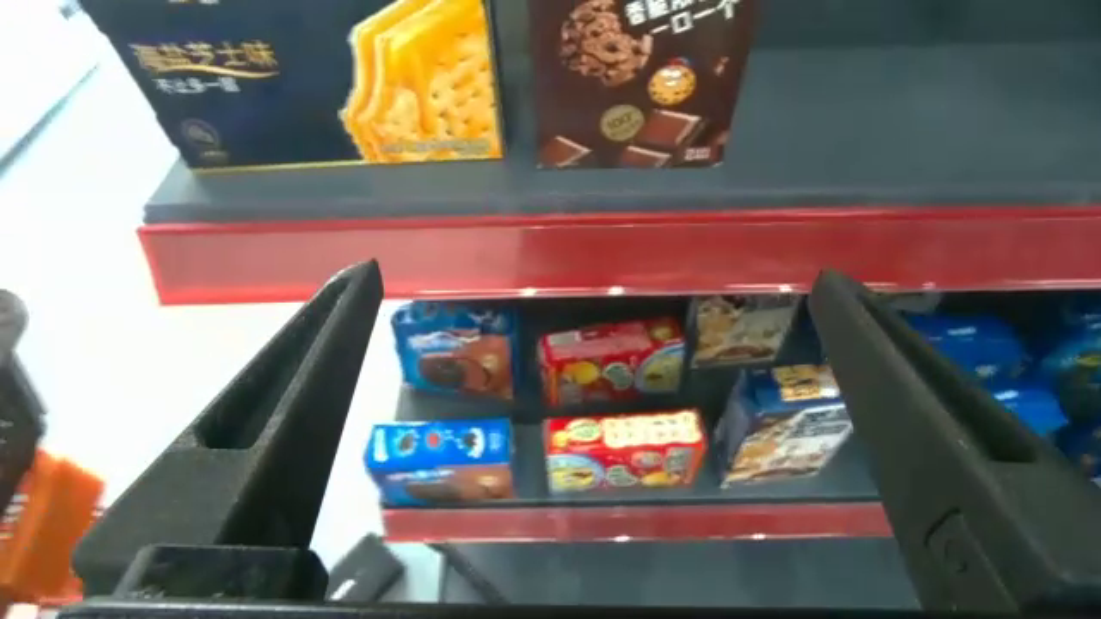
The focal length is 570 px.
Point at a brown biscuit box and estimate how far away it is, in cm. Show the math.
Pixel: (640, 59)
Endpoints: (535, 84), (738, 84)
Span in pixels = 738 - 535 = 203 px
True span ≈ 7.8 cm
Depth = focal length · true span / span in pixels = 570 · 7.8 / 203 = 21.9 cm
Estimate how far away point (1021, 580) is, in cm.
7.1
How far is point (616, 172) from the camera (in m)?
0.247
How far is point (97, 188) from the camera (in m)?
1.593
